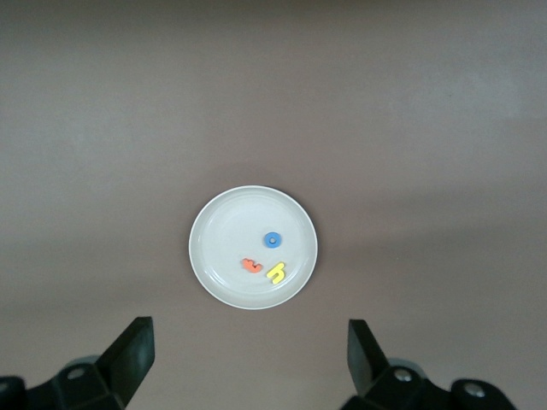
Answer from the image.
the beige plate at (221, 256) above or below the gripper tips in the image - Above.
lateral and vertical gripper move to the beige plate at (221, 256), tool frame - Left 7 cm, then down 6 cm.
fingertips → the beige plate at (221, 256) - 38 cm.
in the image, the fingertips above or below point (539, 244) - Below.
